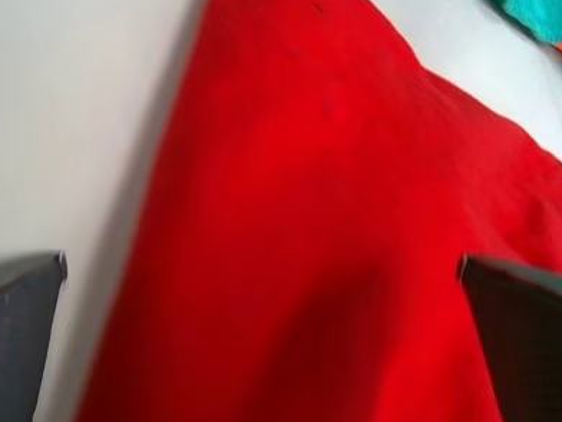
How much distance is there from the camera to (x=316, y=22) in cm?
16.0

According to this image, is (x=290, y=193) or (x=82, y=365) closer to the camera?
(x=82, y=365)

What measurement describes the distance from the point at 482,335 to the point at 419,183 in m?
0.065

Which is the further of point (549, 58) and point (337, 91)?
point (549, 58)

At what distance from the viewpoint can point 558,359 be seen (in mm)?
77

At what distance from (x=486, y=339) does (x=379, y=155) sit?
0.214ft

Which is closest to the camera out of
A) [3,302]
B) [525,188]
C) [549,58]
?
[3,302]

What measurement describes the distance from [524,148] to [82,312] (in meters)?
0.197

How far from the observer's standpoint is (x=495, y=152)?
21.6cm

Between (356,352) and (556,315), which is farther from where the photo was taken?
(356,352)

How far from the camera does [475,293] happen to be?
10.1 centimetres

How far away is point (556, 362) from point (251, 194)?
0.208 ft

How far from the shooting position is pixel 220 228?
0.359ft

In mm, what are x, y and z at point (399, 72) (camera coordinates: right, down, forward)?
(36, -42, 177)

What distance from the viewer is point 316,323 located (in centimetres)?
11.1

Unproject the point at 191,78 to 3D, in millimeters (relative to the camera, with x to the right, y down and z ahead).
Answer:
(-21, -30, 129)

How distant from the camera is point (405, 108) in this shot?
17.1 cm

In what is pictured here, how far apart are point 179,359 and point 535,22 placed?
0.367 metres

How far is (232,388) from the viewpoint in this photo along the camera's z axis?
9.6 cm

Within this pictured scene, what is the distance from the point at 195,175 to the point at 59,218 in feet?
0.092

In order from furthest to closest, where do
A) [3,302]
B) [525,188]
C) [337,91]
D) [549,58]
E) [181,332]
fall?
1. [549,58]
2. [525,188]
3. [337,91]
4. [181,332]
5. [3,302]

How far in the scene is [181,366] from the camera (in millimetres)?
96

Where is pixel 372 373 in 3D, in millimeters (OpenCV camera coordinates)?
(18, 32, 111)
